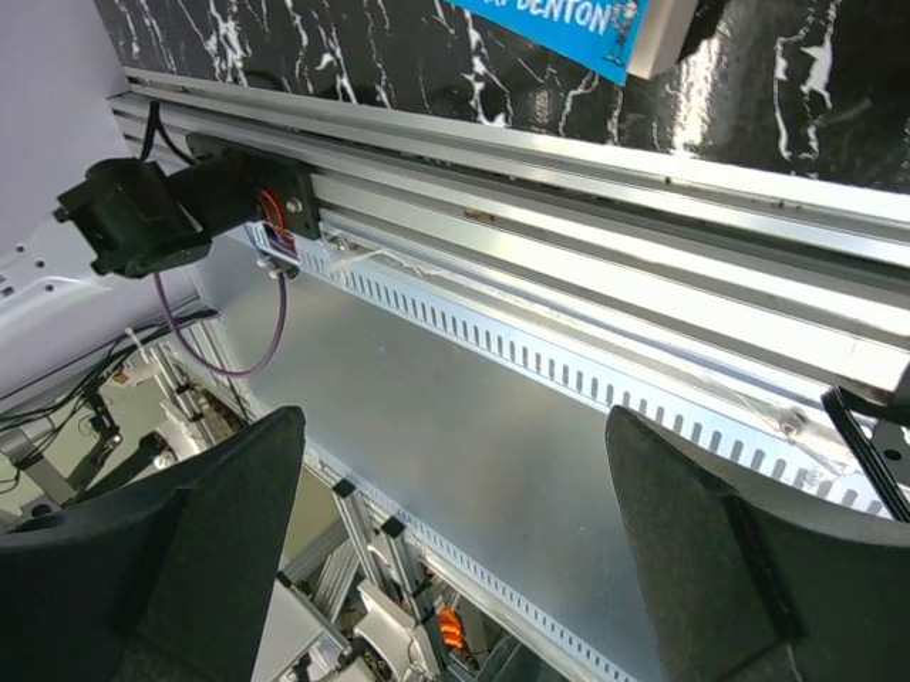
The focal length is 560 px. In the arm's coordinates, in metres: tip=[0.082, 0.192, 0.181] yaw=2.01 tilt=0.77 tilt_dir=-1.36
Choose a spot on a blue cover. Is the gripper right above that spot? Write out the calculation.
Blue cover: at (589, 31)
Going straight down, the gripper lands at: (722, 203)
Error right in the picture ≈ -0.054 m
Error up in the picture ≈ 0.066 m
Picture right, in the arm's axes = (cos(yaw), sin(yaw)) = (cos(2.01), sin(2.01)) = (-0.425, 0.905)
Picture up, in the arm's axes = (-sin(yaw), cos(yaw)) = (-0.905, -0.425)
Move = error right × picture right + error up × picture up = -0.054 × (-0.425, 0.905) + 0.066 × (-0.905, -0.425) = (-0.037, -0.077) m
New position = tip + move = (0.082, 0.192) + (-0.037, -0.077) = (0.045, 0.115) m
Distance to move = √((-0.037)² + (-0.077)²) = 0.085 m
Lined up (within 0.02 m)? 0.085 ≥ 0.02, so no
